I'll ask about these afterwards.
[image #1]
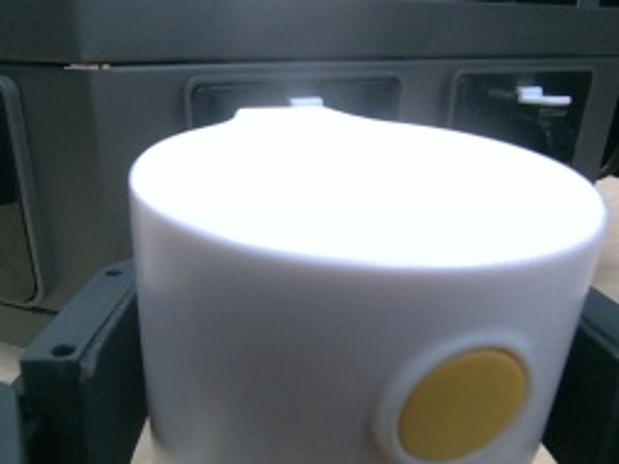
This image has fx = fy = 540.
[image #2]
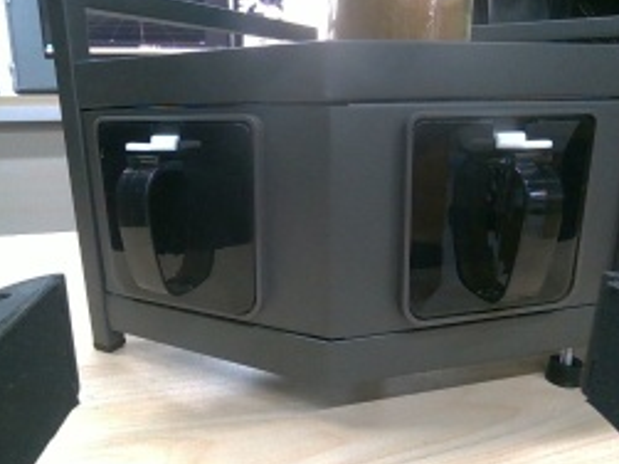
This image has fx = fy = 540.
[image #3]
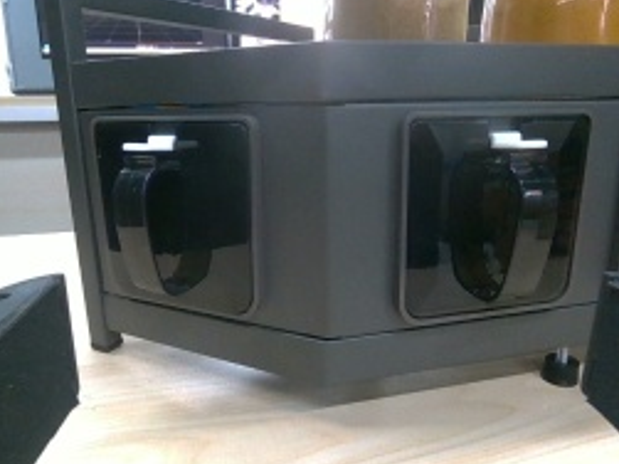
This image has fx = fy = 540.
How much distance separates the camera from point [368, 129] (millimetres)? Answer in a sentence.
Point [368, 129] sits 194 millimeters from the camera.
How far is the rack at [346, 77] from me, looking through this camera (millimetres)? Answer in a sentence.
The rack at [346, 77] is at a depth of 187 millimeters.
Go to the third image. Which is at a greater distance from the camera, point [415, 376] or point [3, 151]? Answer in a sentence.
Of point [415, 376] and point [3, 151], the camera is farther from point [3, 151].
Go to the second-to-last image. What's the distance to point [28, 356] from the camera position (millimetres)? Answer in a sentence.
The range from the camera to point [28, 356] is 77 millimeters.
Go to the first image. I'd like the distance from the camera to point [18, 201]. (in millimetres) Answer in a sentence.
The camera sees point [18, 201] at a depth of 181 millimeters.
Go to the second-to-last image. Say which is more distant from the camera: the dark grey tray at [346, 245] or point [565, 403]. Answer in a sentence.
Depth comparison of the dark grey tray at [346, 245] and point [565, 403]: the farther is point [565, 403].
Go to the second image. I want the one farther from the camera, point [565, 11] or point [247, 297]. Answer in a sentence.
In terms of distance to the camera, between point [565, 11] and point [247, 297] the larger belongs to point [565, 11].
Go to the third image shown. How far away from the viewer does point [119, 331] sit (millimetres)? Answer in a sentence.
Looking through the camera, point [119, 331] is about 270 millimeters away.
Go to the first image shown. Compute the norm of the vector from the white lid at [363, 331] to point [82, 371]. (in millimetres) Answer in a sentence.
Going straight from the white lid at [363, 331] to point [82, 371] covers 37 millimeters.
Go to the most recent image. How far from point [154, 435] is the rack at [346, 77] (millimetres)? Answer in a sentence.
The rack at [346, 77] and point [154, 435] are 150 millimeters apart.
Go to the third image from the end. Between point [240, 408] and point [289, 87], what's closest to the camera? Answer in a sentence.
Checking point [240, 408] against point [289, 87], the one with less depth is point [240, 408].
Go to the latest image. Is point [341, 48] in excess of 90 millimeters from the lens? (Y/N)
Y
